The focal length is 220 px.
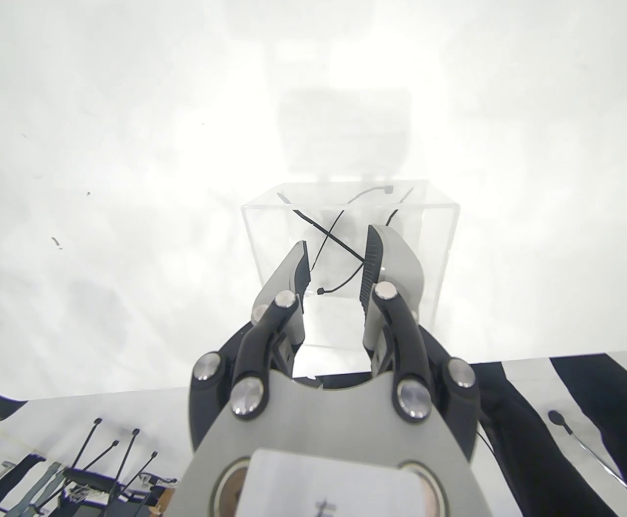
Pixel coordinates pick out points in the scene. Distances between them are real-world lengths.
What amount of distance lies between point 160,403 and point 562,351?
2.705 metres

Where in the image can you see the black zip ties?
(327, 234)

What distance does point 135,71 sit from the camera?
117 mm

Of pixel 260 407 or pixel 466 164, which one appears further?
pixel 466 164

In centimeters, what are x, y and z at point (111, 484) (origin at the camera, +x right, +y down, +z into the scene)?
(-219.9, 242.2, 213.6)

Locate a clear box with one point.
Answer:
(443, 254)

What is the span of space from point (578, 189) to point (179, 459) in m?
3.927

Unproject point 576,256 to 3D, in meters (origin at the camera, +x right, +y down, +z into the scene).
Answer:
(0.141, 0.008, 0.126)

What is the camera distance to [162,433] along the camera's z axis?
2194 millimetres

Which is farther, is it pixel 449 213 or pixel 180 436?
pixel 180 436

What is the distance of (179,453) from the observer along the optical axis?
2384mm

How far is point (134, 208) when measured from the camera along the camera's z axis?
160mm

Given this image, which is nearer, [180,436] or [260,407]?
[260,407]

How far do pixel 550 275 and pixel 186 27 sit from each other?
24.0 cm

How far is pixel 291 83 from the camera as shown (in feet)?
0.356

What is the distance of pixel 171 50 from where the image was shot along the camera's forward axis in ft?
0.360

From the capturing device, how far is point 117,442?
2.517 metres

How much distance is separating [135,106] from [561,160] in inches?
9.00

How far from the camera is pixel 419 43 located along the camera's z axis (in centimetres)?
9.4
